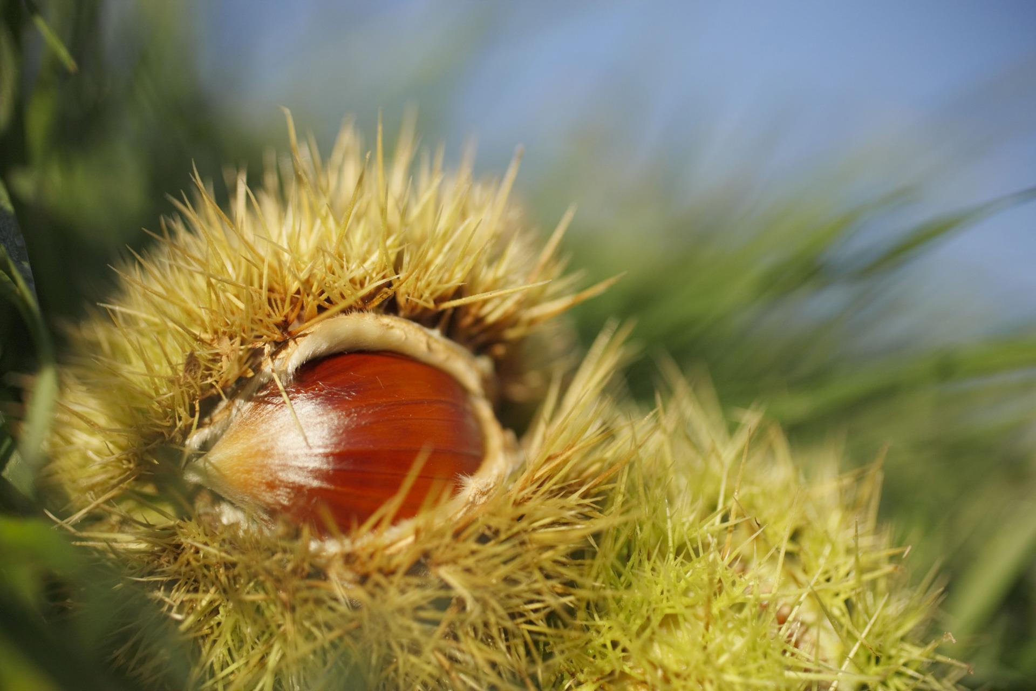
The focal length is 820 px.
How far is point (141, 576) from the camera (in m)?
0.073
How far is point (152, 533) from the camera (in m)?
0.073
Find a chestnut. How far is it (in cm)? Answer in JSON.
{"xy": [354, 428], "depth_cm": 7.6}
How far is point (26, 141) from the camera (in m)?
0.089
